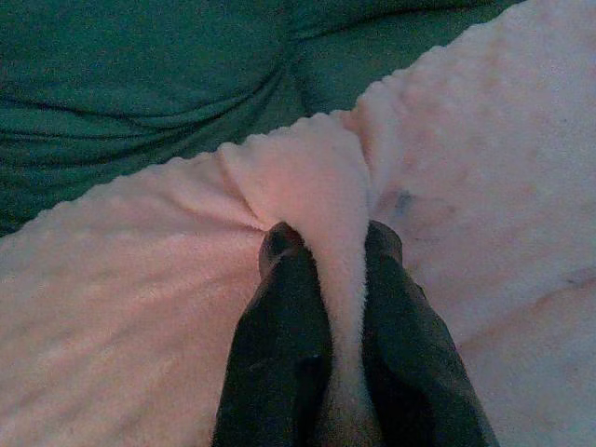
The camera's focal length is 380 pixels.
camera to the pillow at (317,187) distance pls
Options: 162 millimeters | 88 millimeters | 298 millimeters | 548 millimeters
88 millimeters
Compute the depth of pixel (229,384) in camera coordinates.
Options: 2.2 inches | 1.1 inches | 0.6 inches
2.2 inches
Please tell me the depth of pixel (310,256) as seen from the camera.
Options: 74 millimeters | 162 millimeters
74 millimeters
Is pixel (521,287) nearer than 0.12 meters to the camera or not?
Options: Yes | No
Yes
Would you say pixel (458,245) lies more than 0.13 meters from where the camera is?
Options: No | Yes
No
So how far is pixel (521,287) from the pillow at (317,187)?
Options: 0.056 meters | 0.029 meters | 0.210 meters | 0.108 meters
0.056 meters
